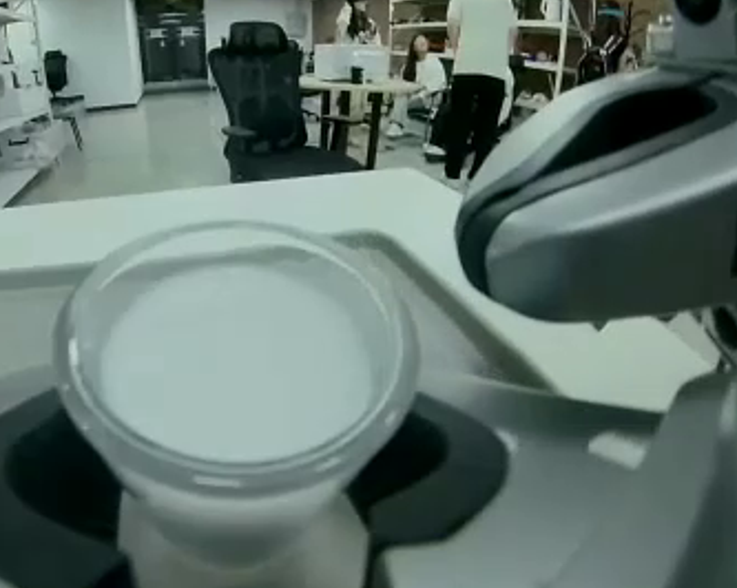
1. How far away does the point at x=189, y=87 sit from the point where this was shot?
A) 4.30 m
B) 7.50 m
A)
2. How far away does the point at x=14, y=142 sit from the point where this was shot?
A) 1.24 m
B) 2.34 m
A)
3. How far away does the point at x=94, y=233 sit from the point where this was shot?
A) 0.16 m
B) 0.42 m
C) 0.26 m
C)
4. How far away does the point at x=12, y=173 sit from the point where this was shot?
A) 2.43 m
B) 1.34 m
C) 0.74 m
B)
5. How far away does the point at x=67, y=153 sit from the point where this was shot?
A) 15.30 m
B) 2.15 m
C) 7.95 m
D) 4.13 m
B)
